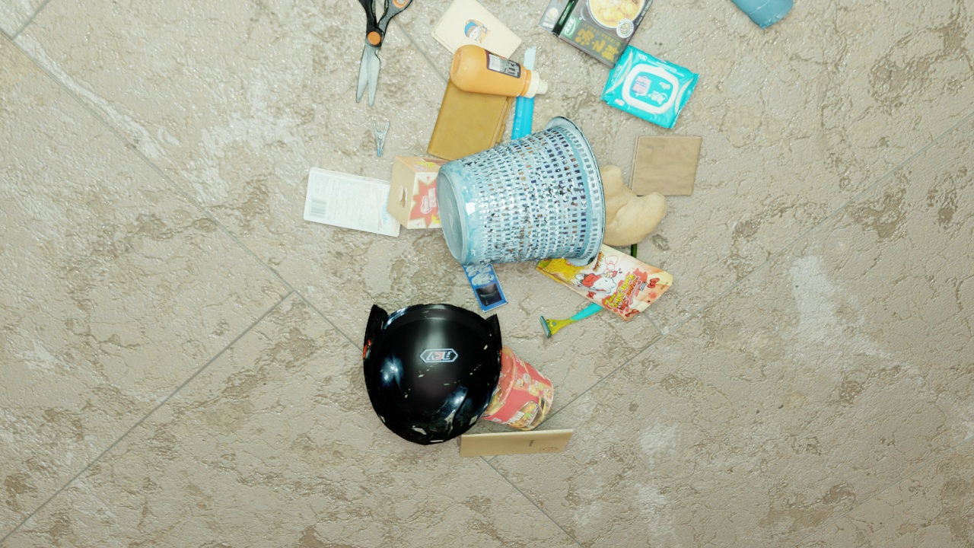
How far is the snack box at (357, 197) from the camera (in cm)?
113.5
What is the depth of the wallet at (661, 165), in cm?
115.0
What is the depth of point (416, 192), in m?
1.056
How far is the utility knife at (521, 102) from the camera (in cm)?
109.9
